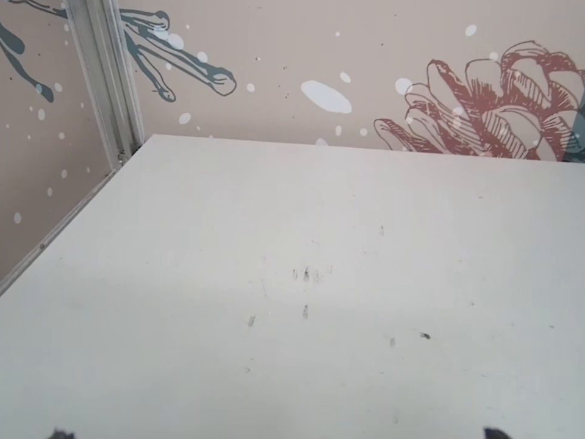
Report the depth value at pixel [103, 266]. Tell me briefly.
The range from the camera to pixel [103, 266] is 34 centimetres.

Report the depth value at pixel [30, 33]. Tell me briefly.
The range from the camera to pixel [30, 33] is 40 centimetres.

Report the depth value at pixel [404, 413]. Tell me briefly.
The range from the camera to pixel [404, 413] is 24 centimetres.

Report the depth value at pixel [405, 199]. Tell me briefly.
The range from the camera to pixel [405, 199] is 41 centimetres.

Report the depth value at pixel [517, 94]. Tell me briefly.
The range from the camera to pixel [517, 94] is 47 centimetres.

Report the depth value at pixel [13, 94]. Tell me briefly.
The range from the camera to pixel [13, 94] is 39 centimetres.

